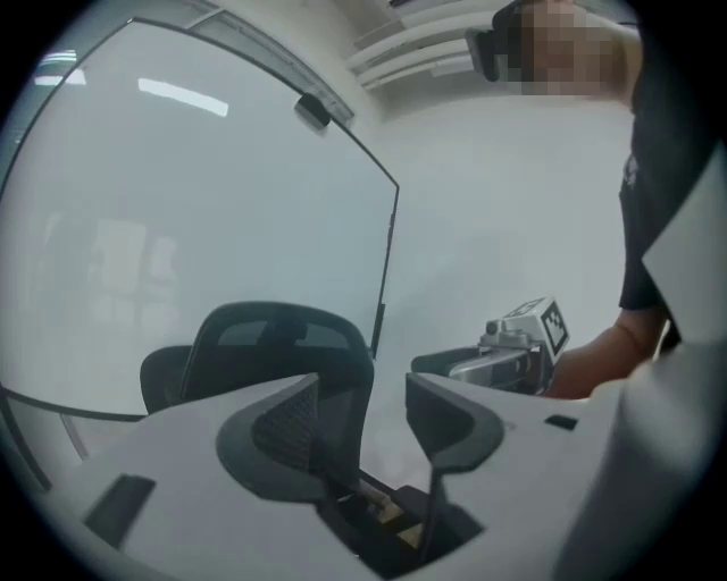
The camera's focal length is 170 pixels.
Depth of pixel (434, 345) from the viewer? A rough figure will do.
762 millimetres
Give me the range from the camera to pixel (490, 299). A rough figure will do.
674 millimetres
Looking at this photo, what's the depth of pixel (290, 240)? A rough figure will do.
424 millimetres
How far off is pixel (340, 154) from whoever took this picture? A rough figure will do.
495 millimetres
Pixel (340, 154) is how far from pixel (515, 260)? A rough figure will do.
851 millimetres
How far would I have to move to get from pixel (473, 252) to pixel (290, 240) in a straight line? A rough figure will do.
793 millimetres
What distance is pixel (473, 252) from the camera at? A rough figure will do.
742 millimetres
